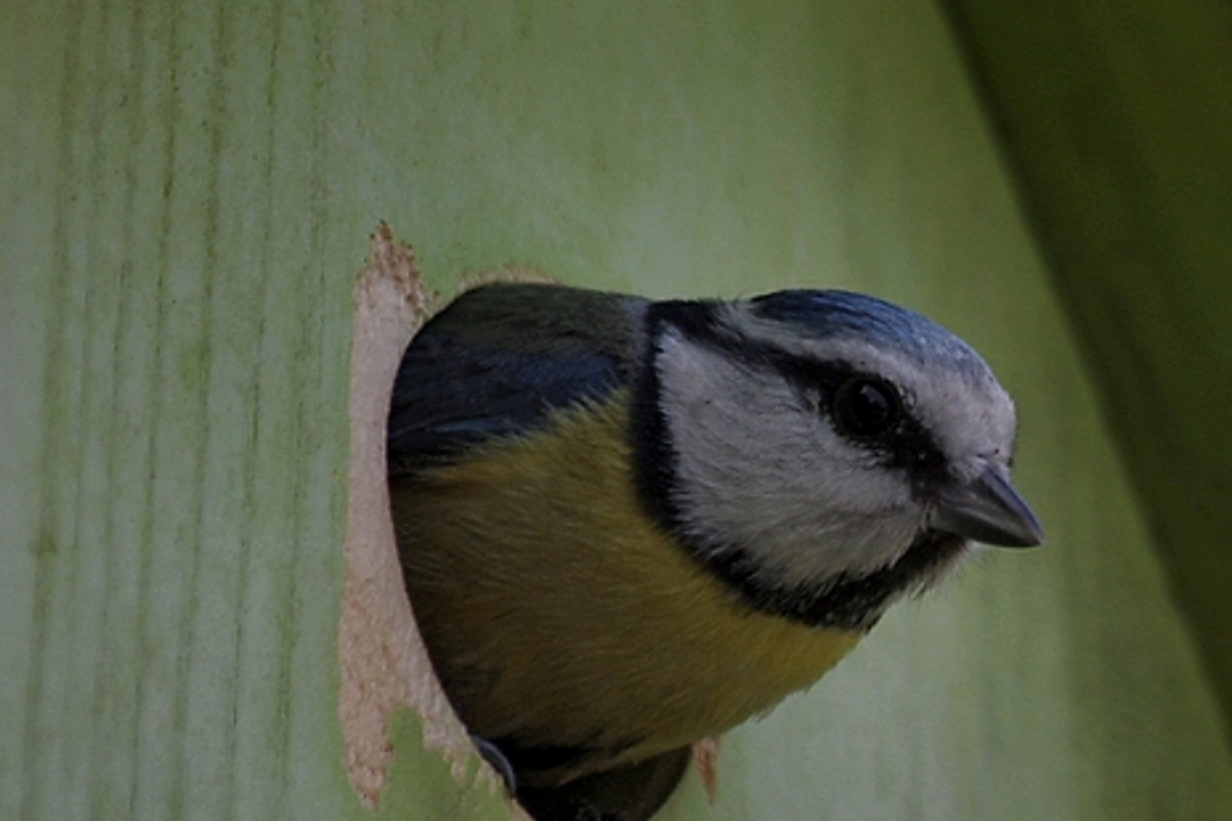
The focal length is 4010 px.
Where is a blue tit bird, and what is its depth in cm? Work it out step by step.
Position in the image: (673, 519)
Opposite edges: (423, 631), (991, 375)
Size in pixels = √((991 − 423)² + (631 − 375)²) = 623 px
Real size ≈ 4.5 cm
Distance = focal length × real size ÷ size in pixels = 4010 × 4.5 ÷ 623 = 29.0 cm
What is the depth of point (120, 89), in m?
0.24
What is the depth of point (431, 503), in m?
0.29
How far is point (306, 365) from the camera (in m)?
0.26
